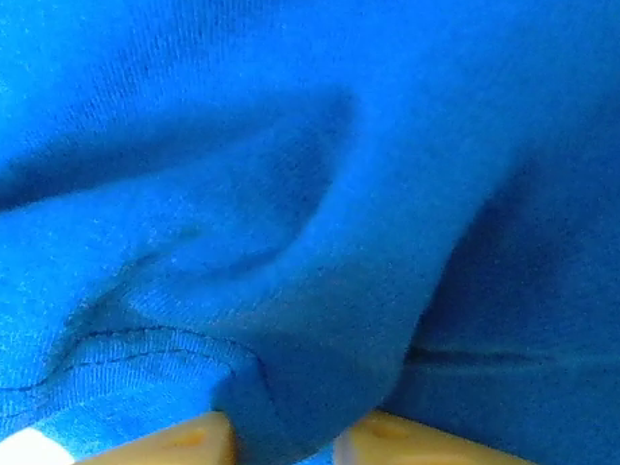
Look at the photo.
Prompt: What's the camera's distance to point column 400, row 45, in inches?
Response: Approx. 2.6 inches.

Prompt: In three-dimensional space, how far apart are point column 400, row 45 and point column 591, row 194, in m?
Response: Approx. 0.032 metres.

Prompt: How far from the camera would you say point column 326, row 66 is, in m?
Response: Approx. 0.070 metres.

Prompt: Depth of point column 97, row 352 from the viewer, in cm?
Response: Approx. 9.0 centimetres.

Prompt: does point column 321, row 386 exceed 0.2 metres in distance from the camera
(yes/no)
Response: No.

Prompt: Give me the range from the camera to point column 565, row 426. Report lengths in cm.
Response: Approx. 8.3 centimetres.

